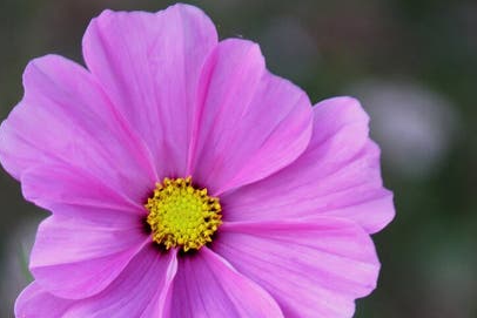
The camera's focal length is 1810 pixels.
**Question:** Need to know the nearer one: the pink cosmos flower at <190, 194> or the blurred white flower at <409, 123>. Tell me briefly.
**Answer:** The pink cosmos flower is nearer.

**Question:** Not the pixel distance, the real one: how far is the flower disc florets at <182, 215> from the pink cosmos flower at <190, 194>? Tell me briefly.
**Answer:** Just about 0.005 m.

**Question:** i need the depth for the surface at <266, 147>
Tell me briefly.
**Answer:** 0.314 m, roughly.

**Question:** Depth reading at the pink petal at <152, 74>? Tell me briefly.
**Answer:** 0.311 m from the camera.

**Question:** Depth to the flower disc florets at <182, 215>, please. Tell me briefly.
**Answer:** Around 0.321 m.

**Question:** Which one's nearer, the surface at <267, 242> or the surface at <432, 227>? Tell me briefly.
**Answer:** Looks like the surface at <267, 242>.

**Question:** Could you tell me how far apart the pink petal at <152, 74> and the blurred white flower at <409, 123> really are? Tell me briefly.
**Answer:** That's roughly 0.657 m.

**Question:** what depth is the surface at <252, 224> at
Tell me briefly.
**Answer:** 0.322 m.

